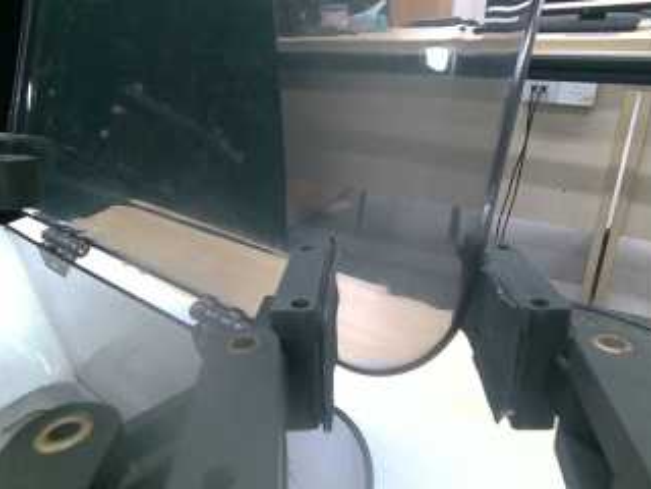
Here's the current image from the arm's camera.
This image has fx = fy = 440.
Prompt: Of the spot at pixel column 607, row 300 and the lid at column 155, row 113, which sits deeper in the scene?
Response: The spot at pixel column 607, row 300, I'd say.

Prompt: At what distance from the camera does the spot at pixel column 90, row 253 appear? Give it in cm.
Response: The spot at pixel column 90, row 253 sits about 18.7 cm away.

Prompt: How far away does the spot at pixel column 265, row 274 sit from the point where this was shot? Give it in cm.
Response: Looks like 14.7 cm.

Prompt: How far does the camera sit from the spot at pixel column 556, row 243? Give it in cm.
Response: The depth is 150.1 cm.

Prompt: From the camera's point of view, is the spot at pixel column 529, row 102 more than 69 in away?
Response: No

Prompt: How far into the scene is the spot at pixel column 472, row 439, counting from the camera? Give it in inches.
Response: 7.7 in, roughly.

